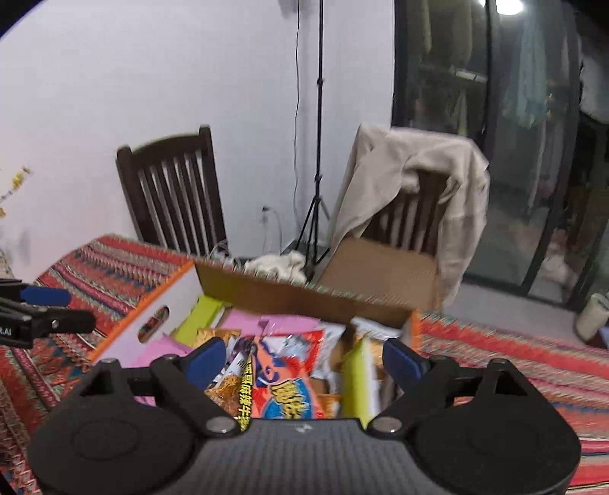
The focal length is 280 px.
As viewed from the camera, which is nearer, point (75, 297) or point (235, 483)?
point (235, 483)

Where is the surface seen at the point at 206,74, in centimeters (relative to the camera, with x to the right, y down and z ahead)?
(-36.6, -73.9, 80.6)

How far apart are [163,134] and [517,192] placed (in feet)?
6.242

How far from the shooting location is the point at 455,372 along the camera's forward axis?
0.080m

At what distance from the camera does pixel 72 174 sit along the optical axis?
1.667 ft

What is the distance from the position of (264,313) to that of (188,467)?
1.180ft

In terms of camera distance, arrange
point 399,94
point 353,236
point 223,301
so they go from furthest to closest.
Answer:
point 399,94
point 353,236
point 223,301

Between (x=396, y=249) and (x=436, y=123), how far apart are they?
989 millimetres

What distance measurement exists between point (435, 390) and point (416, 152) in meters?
0.967

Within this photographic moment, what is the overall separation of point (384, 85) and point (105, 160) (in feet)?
4.611

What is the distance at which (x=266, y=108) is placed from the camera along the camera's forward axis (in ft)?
3.861

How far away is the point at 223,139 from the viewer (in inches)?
39.97

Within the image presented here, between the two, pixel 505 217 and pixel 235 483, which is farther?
pixel 505 217

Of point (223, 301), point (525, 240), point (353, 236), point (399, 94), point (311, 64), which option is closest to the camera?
point (223, 301)

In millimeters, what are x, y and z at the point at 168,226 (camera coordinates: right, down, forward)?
(-459, -162, 858)

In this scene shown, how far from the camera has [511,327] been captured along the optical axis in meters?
1.365

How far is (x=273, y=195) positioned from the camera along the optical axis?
1485mm

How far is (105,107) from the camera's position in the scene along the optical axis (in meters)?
0.524

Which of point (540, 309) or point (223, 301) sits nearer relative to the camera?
point (223, 301)

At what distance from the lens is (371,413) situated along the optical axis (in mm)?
231

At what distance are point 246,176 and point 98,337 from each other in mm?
1034

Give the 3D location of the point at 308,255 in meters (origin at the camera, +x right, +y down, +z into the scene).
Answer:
(0.019, -0.132, 1.895)

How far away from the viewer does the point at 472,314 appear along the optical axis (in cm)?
147.6
